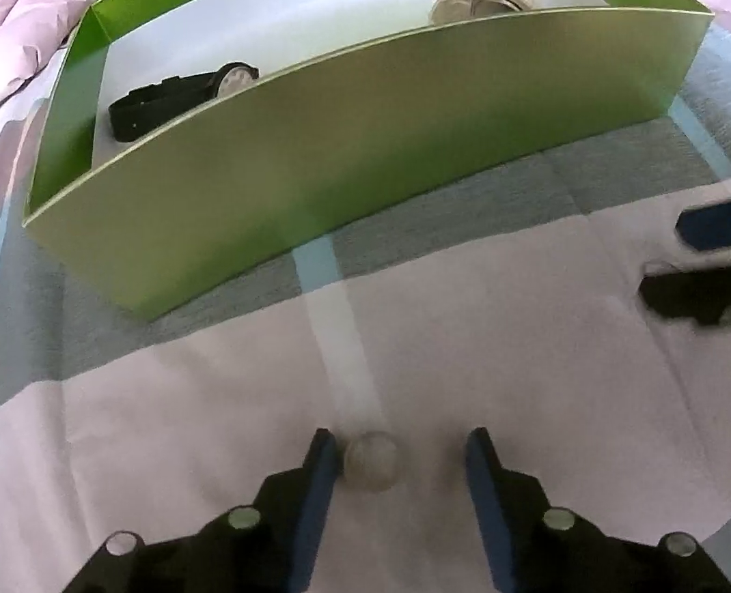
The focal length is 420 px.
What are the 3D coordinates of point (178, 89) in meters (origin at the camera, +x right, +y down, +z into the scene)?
(-0.101, -0.113, 0.190)

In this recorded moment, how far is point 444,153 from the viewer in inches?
5.70

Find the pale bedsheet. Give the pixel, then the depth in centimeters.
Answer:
(536, 364), 12.8 centimeters

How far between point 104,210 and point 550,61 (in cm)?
14.7

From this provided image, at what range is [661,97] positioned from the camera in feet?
0.514

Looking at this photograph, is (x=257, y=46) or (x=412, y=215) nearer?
(x=412, y=215)

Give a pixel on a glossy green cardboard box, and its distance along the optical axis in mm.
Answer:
[400,126], 125 mm

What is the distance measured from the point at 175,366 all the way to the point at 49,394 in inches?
2.81

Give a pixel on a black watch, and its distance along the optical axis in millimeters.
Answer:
(180,95), 160 millimeters

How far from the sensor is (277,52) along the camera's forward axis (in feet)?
0.723

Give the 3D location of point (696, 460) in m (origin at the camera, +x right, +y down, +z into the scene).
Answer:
(0.114, 0.055, 0.104)

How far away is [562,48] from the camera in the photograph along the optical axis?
0.375 feet

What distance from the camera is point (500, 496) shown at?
8.1cm

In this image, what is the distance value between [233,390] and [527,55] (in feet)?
0.486

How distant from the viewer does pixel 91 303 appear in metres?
0.160

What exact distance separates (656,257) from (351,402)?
131 mm

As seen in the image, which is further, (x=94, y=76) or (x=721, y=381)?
(x=94, y=76)

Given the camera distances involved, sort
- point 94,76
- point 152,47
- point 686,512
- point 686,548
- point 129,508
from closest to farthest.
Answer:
point 686,548 < point 686,512 < point 129,508 < point 94,76 < point 152,47

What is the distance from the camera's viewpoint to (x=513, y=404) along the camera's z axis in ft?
0.405

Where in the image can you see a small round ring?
[371, 462]

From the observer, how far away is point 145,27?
20.7cm
